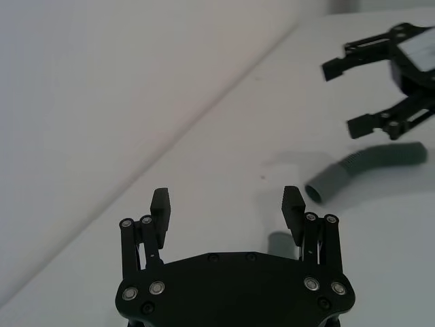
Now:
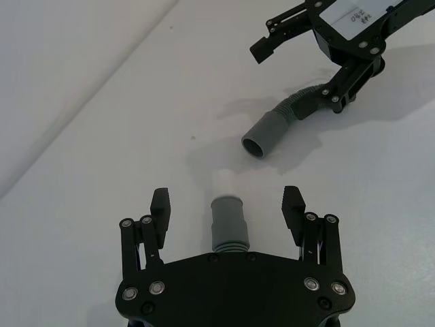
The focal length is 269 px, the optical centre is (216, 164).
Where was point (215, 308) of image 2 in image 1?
on the gripper
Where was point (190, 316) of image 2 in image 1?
on the gripper
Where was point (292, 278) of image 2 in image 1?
on the gripper
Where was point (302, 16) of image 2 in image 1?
moved
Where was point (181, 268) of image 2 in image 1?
on the gripper
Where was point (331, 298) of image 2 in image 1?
on the gripper
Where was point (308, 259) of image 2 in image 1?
on the gripper
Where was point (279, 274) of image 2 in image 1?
on the gripper
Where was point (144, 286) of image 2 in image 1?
on the gripper
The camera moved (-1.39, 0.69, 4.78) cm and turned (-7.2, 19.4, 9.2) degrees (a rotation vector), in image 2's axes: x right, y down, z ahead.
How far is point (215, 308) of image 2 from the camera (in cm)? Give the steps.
Same point in image 1: it moves with the camera, so can't triangulate
Depth by eye ≈ 9.2 cm
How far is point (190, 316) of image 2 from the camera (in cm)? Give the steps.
Same point in image 1: it moves with the camera, so can't triangulate
Depth by eye ≈ 9.0 cm
